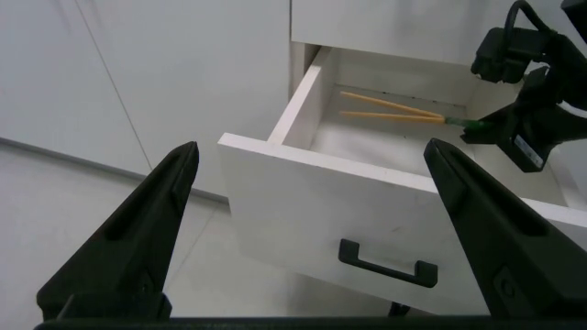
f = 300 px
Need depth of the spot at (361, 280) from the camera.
Estimated at 0.384 meters.
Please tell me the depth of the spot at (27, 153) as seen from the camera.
Roughly 0.986 meters.
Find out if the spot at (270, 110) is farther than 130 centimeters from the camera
no
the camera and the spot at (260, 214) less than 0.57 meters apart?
yes
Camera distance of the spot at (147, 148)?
0.721 meters from the camera.
